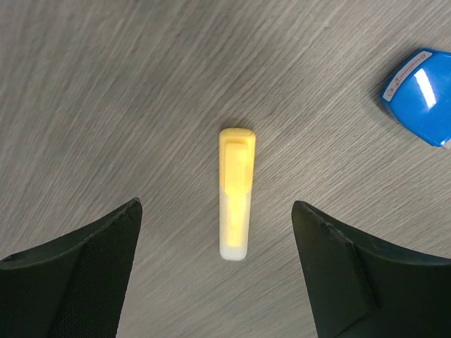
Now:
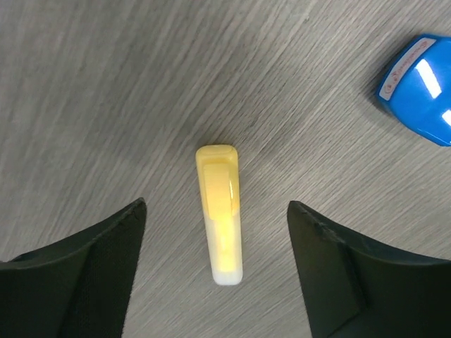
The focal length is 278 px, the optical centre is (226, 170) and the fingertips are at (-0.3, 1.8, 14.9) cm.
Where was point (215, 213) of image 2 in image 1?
[230, 189]
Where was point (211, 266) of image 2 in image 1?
[219, 239]
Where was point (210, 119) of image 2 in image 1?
[235, 105]
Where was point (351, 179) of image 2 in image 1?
[352, 171]
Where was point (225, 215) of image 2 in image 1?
[238, 191]
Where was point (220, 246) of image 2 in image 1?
[230, 222]
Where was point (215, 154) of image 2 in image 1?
[236, 136]
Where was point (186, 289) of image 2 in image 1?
[193, 261]
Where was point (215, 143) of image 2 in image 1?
[237, 126]
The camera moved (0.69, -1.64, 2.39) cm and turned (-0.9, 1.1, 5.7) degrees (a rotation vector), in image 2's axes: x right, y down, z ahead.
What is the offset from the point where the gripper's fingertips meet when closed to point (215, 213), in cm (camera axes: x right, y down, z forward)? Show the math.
In image 1: (230, 189)
Lens distortion: small
Corrected for the turn = (230, 189) rotated by (0.9, -1.1, -5.7) degrees = (226, 184)
Disparity in y = 184 - 213 = -29 px
Pixels from centre = 184 - 170 = 14 px
Depth = (focal length × move down - pixels from centre × move ahead) / disparity = (278 × (-1.64) - 14 × 2.39) / (-29) = (-455.92 - 33.46) / (-29) = -489.38 / (-29) = 16.9 cm
Right of the camera = (x - centre x) × depth / focal length = (215 - 226) × 16.9 / 278 = -0.7 cm
Down from the camera = (y - centre y) × depth / focal length = (213 - 170) × 16.9 / 278 = 2.6 cm
From the fingertips = (right, down, depth) - fingertips = (-0.7, 2.6, 16.9) - (-0.3, 1.8, 14.9) = (-0.4, 0.8, 2.0) cm
Between the fingers? no
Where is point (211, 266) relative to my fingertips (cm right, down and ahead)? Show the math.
In image 1: (219, 239)
Lens distortion: small
Corrected for the turn = (219, 239) rotated by (0.9, -1.1, -5.7) degrees = (220, 235)
Disparity in y = 235 - 266 = -31 px
Pixels from centre = 235 - 170 = 65 px
Depth = (focal length × move down - pixels from centre × move ahead) / disparity = (278 × (-1.64) - 65 × 2.39) / (-31) = (-455.92 - 155.35) / (-31) = -611.27 / (-31) = 19.7 cm
Right of the camera = (x - centre x) × depth / focal length = (211 - 226) × 19.7 / 278 = -1.1 cm
Down from the camera = (y - centre y) × depth / focal length = (266 - 170) × 19.7 / 278 = 6.8 cm
From the fingertips = (right, down, depth) - fingertips = (-1.1, 6.8, 19.7) - (-0.3, 1.8, 14.9) = (-0.8, 5.0, 4.8) cm
Between the fingers? no
